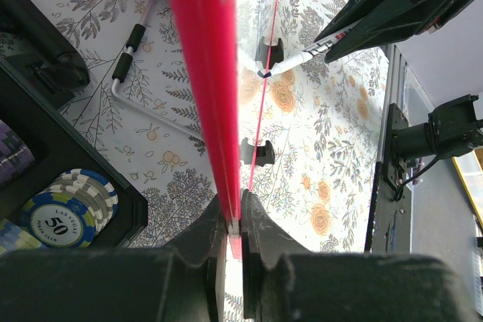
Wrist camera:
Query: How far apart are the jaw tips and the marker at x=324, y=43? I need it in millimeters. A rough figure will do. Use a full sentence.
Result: The distance separating the marker at x=324, y=43 from the fingertips is 162 millimetres.
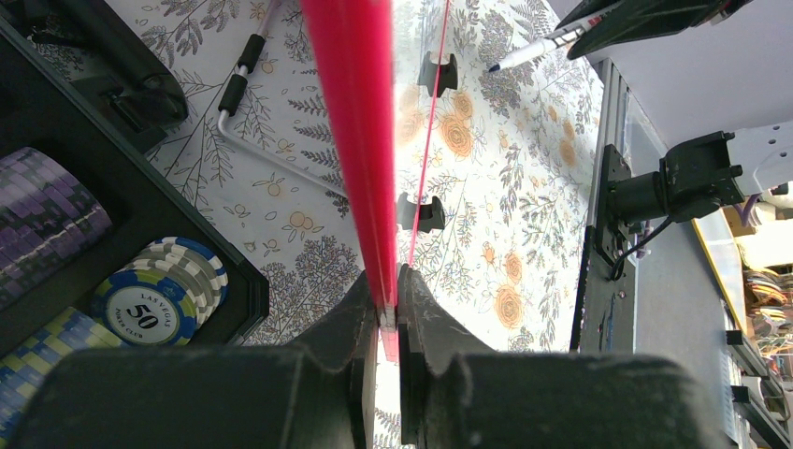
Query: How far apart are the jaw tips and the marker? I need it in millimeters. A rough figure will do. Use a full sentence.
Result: The distance separating the marker from the fingertips is 195 millimetres.
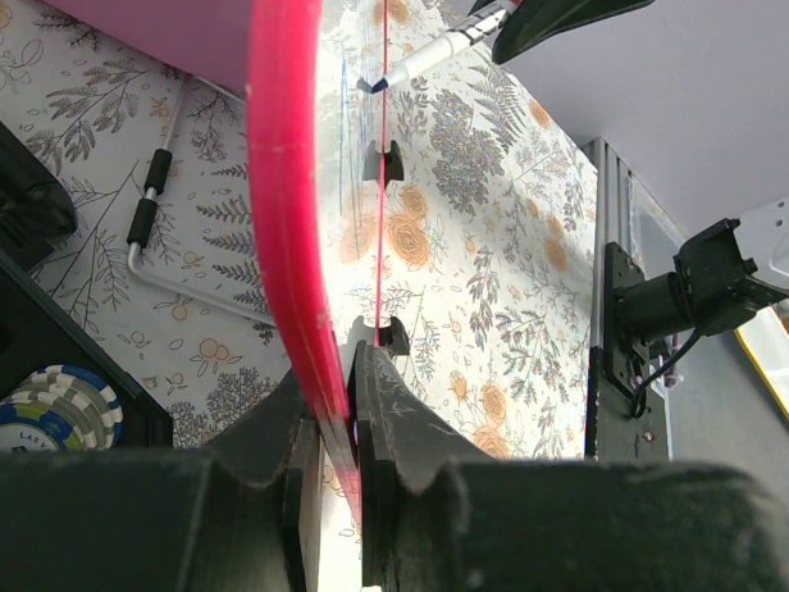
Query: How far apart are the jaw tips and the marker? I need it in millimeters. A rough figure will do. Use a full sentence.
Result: The distance separating the marker from the fingertips is 146 millimetres.
